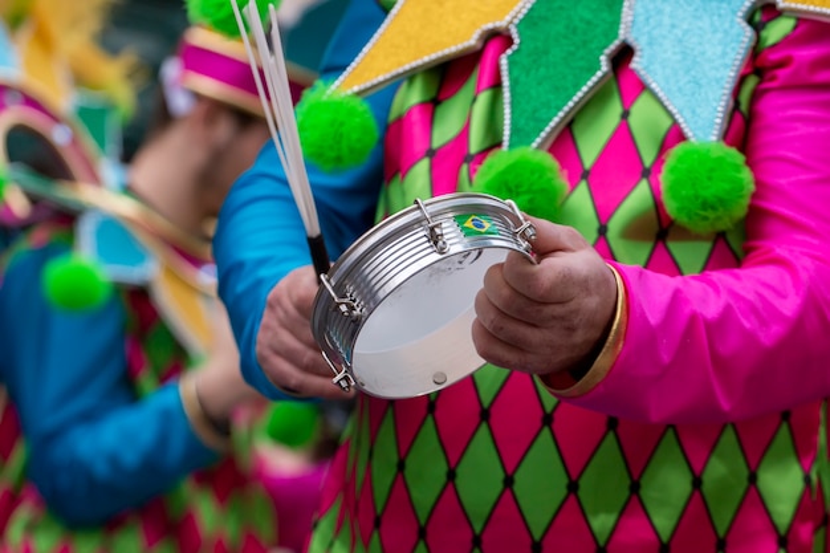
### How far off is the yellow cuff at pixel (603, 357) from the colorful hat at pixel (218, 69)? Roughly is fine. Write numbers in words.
One hundred forty-two centimetres

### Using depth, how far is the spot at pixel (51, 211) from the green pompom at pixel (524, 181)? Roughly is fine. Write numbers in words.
One hundred eighteen centimetres

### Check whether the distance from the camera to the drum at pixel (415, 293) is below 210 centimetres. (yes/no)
Yes

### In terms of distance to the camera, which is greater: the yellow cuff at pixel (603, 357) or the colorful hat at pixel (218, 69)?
The colorful hat

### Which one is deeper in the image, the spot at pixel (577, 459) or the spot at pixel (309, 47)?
The spot at pixel (309, 47)

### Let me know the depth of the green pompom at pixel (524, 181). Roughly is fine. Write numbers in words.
One hundred forty-three centimetres

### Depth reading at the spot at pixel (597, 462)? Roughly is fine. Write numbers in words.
One hundred forty-three centimetres

